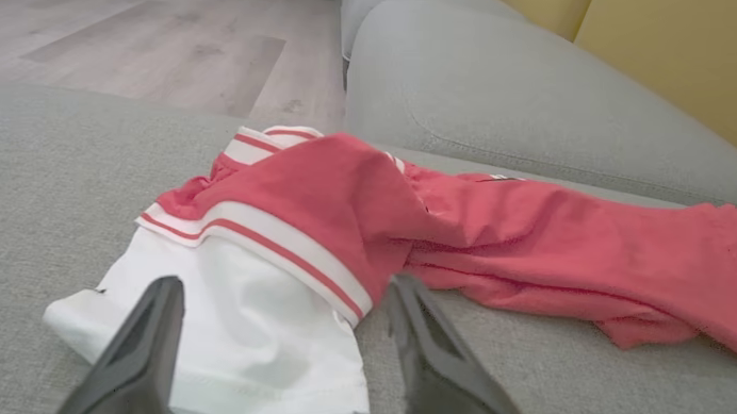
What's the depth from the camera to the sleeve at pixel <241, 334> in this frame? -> 19.3 centimeters.
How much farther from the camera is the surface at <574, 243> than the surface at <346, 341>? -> 8.1 centimeters.
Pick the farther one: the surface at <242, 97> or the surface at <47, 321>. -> The surface at <242, 97>.
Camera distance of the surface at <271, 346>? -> 19.0 centimeters.
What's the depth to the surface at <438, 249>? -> 26.8 centimeters.
